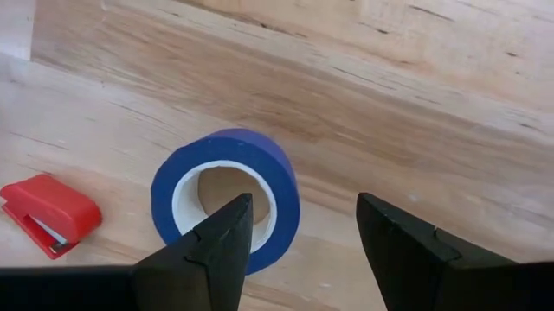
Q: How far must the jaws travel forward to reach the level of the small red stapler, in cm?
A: ~1.6 cm
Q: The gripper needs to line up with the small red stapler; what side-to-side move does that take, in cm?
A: Left 12.3 cm
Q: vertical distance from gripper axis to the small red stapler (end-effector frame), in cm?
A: Down 1.6 cm
